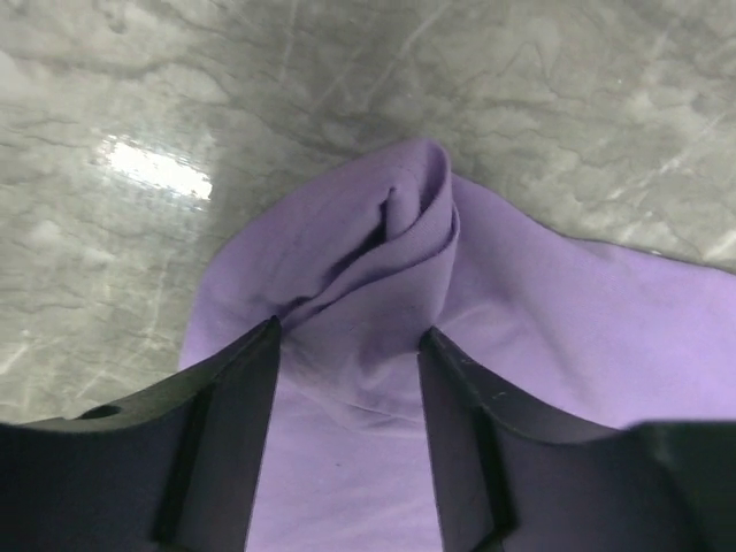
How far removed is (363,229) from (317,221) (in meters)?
0.014

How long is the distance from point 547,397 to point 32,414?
0.661 ft

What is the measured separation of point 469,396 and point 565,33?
0.105m

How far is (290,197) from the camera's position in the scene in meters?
0.133

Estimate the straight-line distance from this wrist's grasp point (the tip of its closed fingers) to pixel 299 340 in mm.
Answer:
17

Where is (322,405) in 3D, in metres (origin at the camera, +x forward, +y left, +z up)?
(0.174, 0.017, -0.049)

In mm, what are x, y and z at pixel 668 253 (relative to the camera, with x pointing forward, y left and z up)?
(166, -112, 9)

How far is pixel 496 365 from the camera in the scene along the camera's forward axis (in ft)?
0.578

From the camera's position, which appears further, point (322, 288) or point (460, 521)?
point (322, 288)

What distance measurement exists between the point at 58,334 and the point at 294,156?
10.0cm

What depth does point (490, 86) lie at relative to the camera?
0.129 meters

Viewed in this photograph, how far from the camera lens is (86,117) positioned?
0.390ft

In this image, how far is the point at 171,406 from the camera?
7.7 centimetres

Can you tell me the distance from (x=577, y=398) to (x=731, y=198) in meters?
0.094

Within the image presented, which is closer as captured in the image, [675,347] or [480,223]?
[480,223]

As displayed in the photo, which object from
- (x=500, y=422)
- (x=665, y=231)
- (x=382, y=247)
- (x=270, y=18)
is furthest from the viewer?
(x=665, y=231)

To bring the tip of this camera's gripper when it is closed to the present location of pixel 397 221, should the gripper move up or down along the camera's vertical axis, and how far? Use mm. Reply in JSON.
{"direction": "up", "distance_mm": 34}

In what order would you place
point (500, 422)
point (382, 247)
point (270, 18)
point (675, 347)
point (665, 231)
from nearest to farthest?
point (500, 422) < point (270, 18) < point (382, 247) < point (665, 231) < point (675, 347)

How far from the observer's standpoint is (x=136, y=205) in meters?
0.132

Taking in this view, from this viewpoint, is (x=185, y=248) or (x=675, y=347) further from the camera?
(x=675, y=347)

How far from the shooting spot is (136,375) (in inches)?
6.36

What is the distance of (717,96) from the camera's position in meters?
0.139

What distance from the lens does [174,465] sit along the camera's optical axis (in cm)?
7.0

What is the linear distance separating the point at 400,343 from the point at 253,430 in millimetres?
59

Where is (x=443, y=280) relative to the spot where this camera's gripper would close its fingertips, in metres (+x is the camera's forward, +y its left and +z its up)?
(-0.007, -0.030, 0.017)

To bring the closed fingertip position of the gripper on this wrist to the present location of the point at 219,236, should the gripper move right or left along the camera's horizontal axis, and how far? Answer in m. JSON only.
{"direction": "left", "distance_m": 0.040}

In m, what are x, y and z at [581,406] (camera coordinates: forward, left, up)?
(0.193, -0.093, -0.055)
